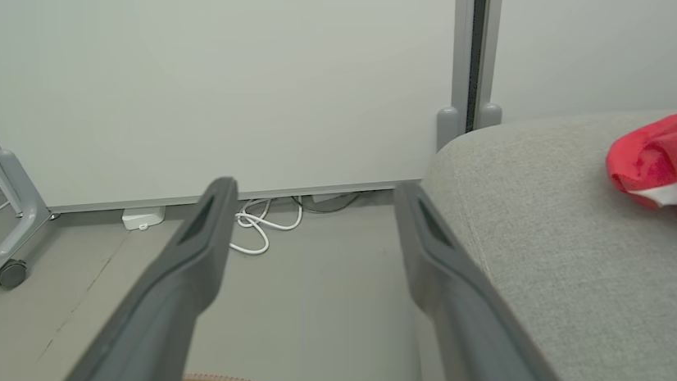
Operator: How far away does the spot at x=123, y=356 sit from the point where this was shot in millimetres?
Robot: 60 millimetres
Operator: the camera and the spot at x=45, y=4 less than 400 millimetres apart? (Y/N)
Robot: N
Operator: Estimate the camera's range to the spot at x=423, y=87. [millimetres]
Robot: 729 millimetres
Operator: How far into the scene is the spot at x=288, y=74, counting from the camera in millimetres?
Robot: 718 millimetres
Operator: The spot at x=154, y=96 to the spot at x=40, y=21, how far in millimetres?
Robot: 228 millimetres
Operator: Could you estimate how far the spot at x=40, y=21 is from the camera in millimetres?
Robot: 664 millimetres
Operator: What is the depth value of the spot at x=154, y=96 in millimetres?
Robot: 746 millimetres
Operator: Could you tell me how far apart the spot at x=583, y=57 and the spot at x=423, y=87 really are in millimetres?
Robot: 271 millimetres
